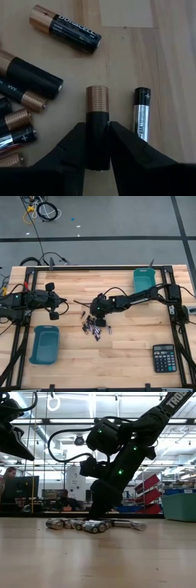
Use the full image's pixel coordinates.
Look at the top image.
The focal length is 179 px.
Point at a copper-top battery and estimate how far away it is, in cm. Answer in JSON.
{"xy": [97, 122], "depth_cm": 10.0}
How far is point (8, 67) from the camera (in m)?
0.104
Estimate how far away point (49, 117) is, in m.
0.111
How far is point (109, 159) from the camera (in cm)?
9.9
